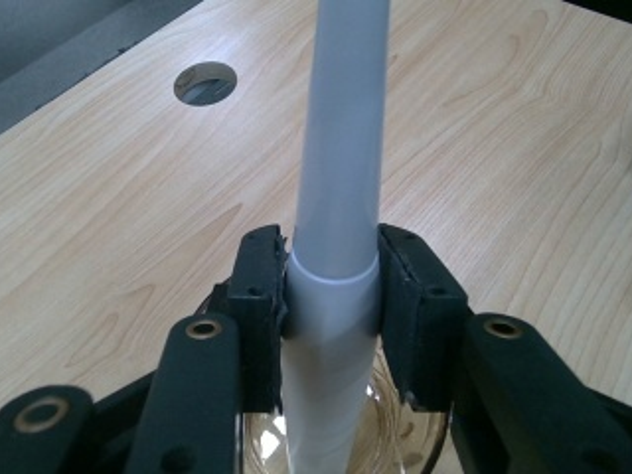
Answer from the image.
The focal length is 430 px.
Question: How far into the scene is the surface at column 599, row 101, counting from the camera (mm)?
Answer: approx. 304 mm

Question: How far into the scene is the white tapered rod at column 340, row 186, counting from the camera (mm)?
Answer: approx. 84 mm

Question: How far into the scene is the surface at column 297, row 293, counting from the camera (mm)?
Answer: approx. 92 mm

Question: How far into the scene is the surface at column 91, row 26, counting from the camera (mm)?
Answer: approx. 1312 mm

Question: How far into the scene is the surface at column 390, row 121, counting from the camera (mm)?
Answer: approx. 299 mm

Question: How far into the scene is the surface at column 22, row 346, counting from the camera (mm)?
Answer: approx. 223 mm

